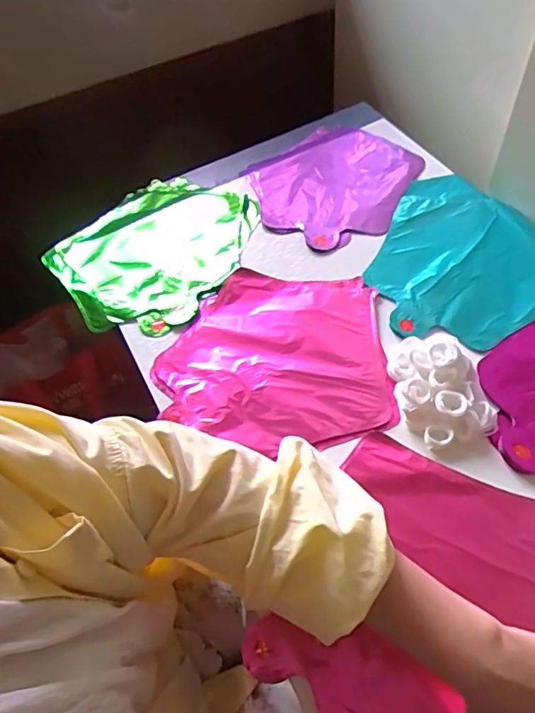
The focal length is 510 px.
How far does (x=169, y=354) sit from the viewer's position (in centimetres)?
55.8

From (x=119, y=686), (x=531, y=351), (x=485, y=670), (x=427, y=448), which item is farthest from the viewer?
(x=531, y=351)

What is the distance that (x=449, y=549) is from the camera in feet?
1.379

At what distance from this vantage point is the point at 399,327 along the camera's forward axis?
21.54 inches

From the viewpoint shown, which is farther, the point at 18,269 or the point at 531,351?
the point at 18,269

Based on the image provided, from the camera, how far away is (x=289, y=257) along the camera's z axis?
0.629 meters

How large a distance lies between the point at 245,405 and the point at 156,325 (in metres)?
0.156

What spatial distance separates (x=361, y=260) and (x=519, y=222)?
8.73 inches

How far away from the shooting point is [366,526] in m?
0.315

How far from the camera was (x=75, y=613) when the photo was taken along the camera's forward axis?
0.848ft

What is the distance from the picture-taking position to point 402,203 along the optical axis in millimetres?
662

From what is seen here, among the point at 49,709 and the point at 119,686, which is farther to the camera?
the point at 119,686

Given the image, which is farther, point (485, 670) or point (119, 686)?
point (485, 670)

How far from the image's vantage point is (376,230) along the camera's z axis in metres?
0.641

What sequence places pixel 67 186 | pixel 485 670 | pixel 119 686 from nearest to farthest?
pixel 119 686
pixel 485 670
pixel 67 186

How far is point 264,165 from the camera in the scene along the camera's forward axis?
75.0 cm

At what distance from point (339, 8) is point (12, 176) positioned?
0.769m

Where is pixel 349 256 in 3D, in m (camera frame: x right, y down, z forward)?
(0.100, -0.122, 0.617)

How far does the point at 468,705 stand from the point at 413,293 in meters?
0.387

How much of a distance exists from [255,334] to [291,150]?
0.362 m

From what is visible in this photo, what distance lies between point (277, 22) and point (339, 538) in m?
1.141

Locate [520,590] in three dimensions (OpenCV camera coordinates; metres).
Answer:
(0.200, 0.186, 0.401)

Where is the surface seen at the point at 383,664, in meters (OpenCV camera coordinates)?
(0.089, 0.235, 0.386)
